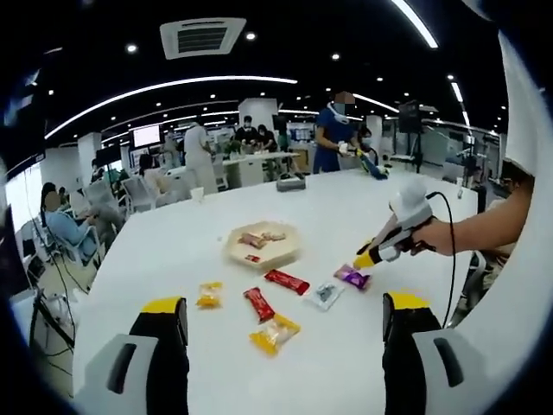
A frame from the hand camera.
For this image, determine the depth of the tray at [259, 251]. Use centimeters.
about 48.9 cm

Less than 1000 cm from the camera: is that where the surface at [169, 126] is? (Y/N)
Y

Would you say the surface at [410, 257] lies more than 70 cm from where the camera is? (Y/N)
N

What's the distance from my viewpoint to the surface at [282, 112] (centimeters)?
about 551.8 cm

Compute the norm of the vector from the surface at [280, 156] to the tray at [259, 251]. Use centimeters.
about 310.5 cm

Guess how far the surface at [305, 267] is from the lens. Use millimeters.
about 420 mm

